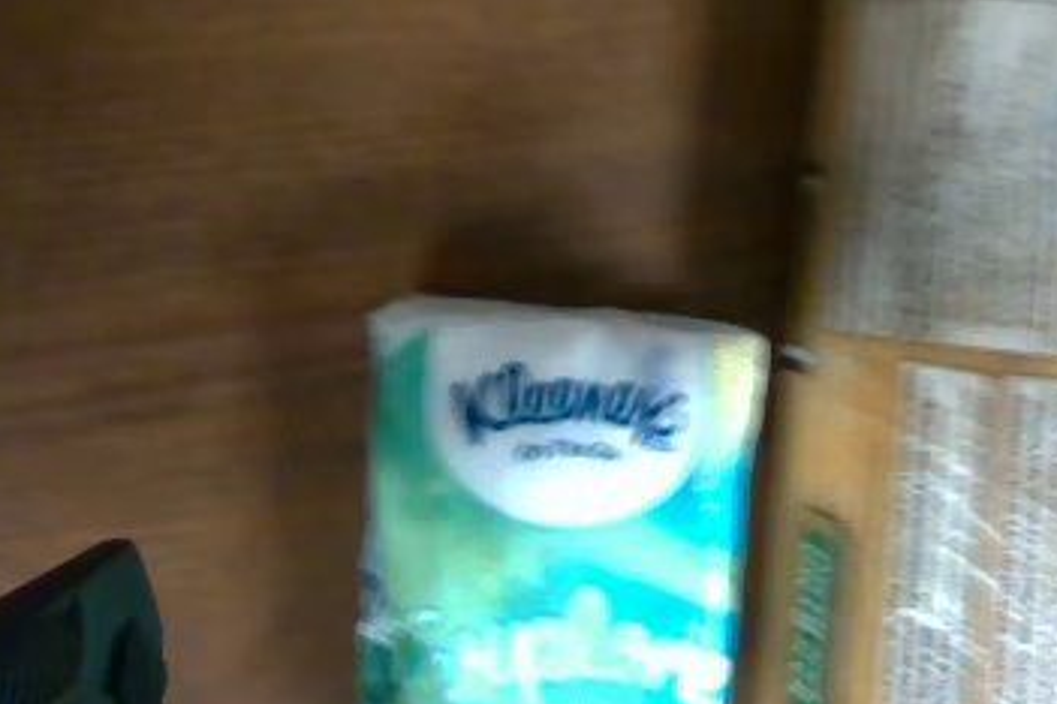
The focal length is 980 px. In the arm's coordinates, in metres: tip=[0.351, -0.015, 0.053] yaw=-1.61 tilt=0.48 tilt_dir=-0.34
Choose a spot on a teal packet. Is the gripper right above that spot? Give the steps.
Teal packet: pixel (564, 419)
Spot straight below the gripper: (605, 517)
Error right in the picture: about -0.005 m
Error up in the picture: about 0.013 m
Picture right, in the arm's axes = (cos(yaw), sin(yaw)) = (cos(-1.61), sin(-1.61)) = (-0.039, -0.999)
Picture up, in the arm's axes = (-sin(yaw), cos(yaw)) = (0.999, -0.039)
Move = error right * picture right + error up * picture up = -0.005 * (-0.039, -0.999) + 0.013 * (0.999, -0.039) = (0.013, 0.004) m
New position = tip + move = (0.351, -0.015) + (0.013, 0.004) = (0.364, -0.011) m
Length of the move = sqrt(0.013^2 + 0.004^2) = 0.014 m
Lined up (within 0.02 m)? 0.014 < 0.02, so yes
